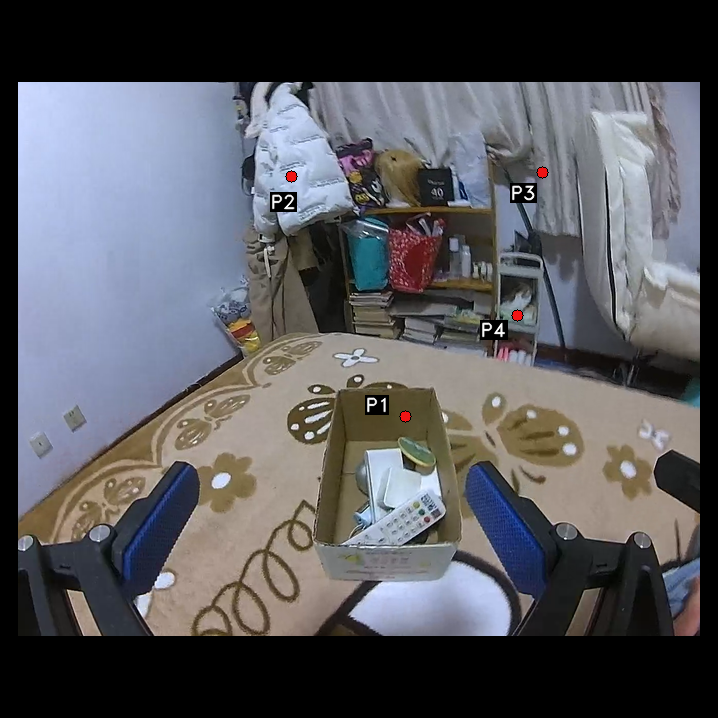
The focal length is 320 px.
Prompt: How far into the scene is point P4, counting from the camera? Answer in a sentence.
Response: The image puts point P4 at a depth of 117.5 cm.

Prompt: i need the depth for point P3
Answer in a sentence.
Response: The camera sees point P3 at a depth of 98.1 cm.

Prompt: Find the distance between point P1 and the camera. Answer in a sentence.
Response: Point P1 lies at roughly 47.4 cm from the camera.

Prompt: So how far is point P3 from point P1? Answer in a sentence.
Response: Measured in 3D, the distance from point P3 to point P1 is 121.9 cm.

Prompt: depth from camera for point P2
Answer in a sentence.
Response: Measured from the camera, point P2 is 98.3 cm away.

